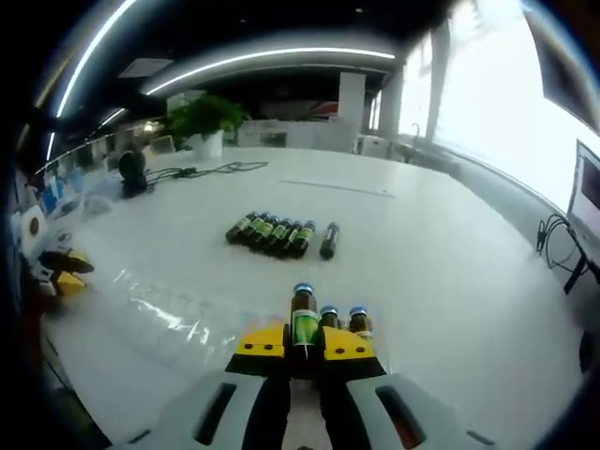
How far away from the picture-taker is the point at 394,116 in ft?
11.19

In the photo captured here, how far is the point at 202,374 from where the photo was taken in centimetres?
10.4

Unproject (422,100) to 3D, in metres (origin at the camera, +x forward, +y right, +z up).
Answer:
(1.995, 1.580, 1.800)

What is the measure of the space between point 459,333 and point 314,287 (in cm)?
16.6

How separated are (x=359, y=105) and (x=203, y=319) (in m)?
5.34

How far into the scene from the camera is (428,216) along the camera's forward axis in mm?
367

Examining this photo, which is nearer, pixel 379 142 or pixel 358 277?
pixel 358 277

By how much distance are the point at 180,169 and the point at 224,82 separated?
5102 millimetres

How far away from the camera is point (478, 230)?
0.33 m

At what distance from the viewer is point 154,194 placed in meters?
0.41

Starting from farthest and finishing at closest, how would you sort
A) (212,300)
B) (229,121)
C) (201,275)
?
(229,121), (201,275), (212,300)

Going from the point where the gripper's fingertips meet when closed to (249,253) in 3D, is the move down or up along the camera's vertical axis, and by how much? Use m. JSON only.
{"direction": "up", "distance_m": 0.025}

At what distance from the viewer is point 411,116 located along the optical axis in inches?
98.93

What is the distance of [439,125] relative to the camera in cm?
159.8

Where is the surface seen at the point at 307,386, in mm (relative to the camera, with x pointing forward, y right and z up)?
(107, -1, -111)

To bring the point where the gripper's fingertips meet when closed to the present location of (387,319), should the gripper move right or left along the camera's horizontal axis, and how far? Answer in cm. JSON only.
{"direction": "right", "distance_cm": 6.3}

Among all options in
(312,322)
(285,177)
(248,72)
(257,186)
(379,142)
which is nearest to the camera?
(312,322)

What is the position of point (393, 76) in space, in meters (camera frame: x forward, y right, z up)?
(3.183, 1.905, 3.474)

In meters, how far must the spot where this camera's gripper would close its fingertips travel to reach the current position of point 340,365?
0.06

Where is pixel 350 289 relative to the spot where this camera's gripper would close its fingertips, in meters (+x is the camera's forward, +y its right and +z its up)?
(0.069, 0.031, -0.007)

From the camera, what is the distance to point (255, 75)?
3.70m

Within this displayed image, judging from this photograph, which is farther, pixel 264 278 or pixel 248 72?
pixel 248 72

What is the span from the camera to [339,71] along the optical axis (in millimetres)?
3669

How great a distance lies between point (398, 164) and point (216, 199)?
794 mm

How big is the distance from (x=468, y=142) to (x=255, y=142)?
3539 millimetres

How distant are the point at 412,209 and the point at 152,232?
0.51 metres

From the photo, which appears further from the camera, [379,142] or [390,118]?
[390,118]
